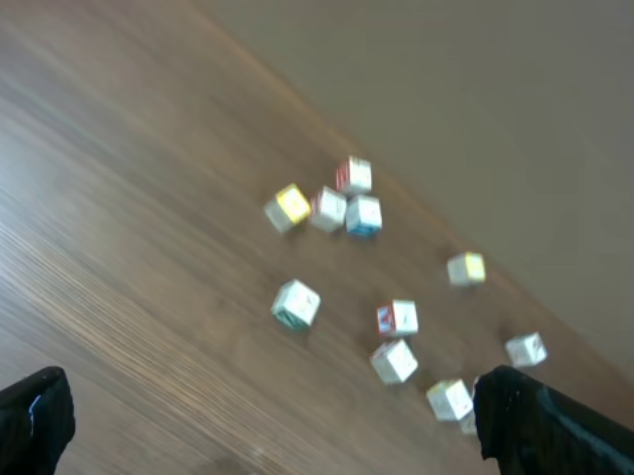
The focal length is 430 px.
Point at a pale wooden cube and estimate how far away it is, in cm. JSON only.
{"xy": [526, 348], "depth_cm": 52.3}
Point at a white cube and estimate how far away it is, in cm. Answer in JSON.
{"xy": [394, 362], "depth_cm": 42.3}
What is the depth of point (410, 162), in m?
0.551
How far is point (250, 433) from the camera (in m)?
0.362
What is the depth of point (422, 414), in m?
0.450
